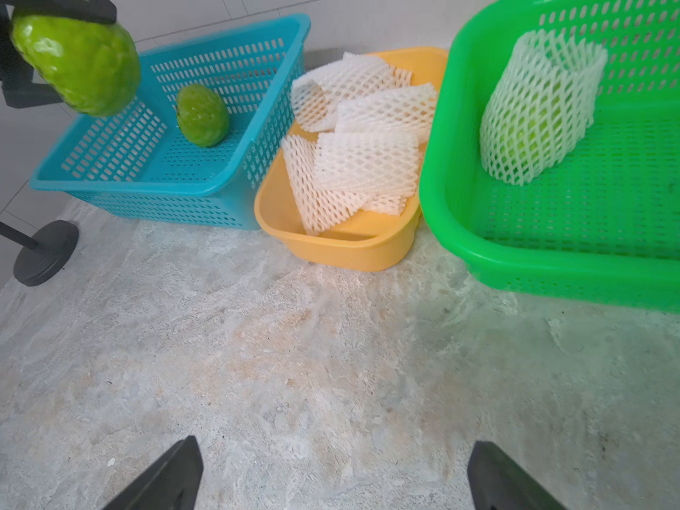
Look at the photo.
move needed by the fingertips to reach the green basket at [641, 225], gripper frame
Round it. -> Right by 25 centimetres / up by 2 centimetres / forward by 18 centimetres.
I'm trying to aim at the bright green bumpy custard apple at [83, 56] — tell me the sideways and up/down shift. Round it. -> Left by 20 centimetres / up by 13 centimetres.
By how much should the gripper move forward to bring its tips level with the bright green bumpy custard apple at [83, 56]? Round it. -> 22 centimetres.
